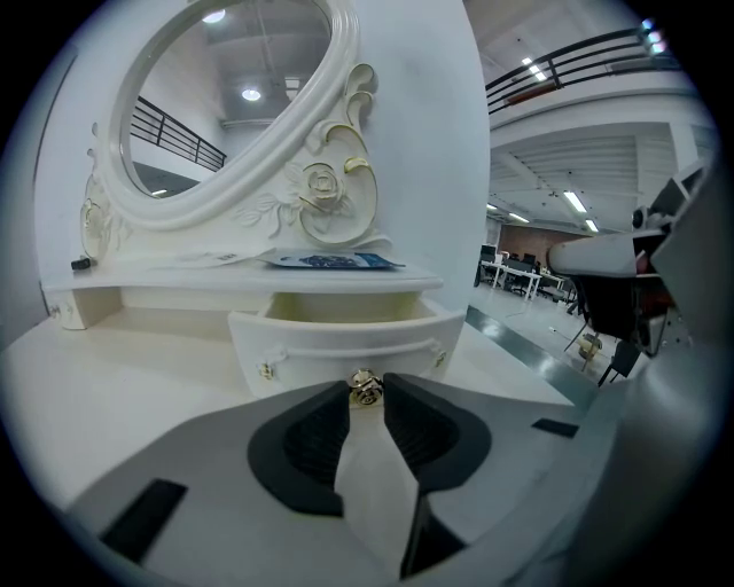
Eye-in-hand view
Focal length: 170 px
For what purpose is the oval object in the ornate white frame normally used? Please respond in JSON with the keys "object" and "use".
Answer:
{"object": "mirror", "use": "viewing one's reflection"}
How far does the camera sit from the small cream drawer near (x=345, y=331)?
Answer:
102 mm
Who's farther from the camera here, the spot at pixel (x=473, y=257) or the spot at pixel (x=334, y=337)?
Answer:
the spot at pixel (x=473, y=257)
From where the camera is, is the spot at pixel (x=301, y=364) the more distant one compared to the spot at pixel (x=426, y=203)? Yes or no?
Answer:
no
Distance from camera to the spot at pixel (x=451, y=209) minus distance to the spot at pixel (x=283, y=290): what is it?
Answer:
211 mm
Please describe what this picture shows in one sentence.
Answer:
A gripper with black fingers is positioned at the gold knob of an open drawer on an ornate white dressing table with a mirror, with an office area in the background.
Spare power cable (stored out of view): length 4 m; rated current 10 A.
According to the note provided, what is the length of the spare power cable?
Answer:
4 m
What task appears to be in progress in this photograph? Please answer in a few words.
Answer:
Opening or closing a drawer.
